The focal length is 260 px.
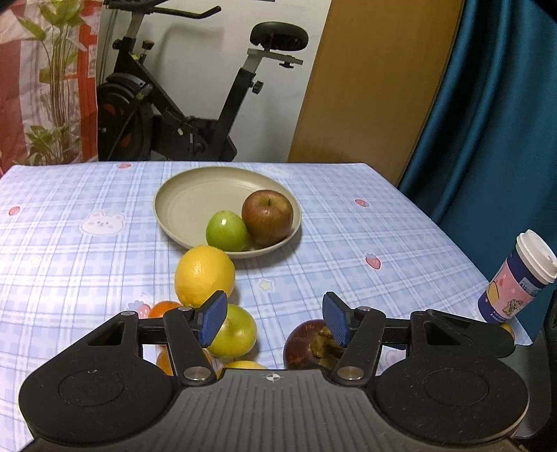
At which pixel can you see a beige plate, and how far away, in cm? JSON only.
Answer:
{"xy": [181, 205], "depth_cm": 33.0}

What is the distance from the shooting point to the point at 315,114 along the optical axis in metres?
0.579

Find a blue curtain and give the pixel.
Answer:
[487, 121]

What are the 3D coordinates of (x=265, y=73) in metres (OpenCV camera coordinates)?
(-0.039, -0.746, 1.036)

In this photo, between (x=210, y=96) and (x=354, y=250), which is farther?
(x=210, y=96)

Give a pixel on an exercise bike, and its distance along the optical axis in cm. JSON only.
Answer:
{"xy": [167, 115], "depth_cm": 75.0}

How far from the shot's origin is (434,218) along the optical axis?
57.6 centimetres

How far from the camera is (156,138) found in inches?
40.70

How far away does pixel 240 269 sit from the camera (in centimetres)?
28.0

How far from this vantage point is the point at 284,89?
108.1 cm

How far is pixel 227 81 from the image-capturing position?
1076 mm

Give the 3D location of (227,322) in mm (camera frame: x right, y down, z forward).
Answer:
(-34, 65, 183)

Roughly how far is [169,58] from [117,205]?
1.138m

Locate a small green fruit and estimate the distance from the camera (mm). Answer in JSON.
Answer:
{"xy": [226, 231], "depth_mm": 263}

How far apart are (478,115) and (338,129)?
1.161ft

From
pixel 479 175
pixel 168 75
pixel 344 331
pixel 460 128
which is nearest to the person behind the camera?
pixel 344 331

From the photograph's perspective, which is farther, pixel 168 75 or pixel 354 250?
pixel 168 75

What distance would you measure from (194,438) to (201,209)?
12.46 inches

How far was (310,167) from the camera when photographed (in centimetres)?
53.5

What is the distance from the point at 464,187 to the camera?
46.4cm

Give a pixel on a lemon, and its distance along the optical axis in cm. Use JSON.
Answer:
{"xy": [204, 274], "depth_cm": 20.5}

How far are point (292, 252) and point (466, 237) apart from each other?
1.395ft

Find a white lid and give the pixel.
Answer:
[536, 256]
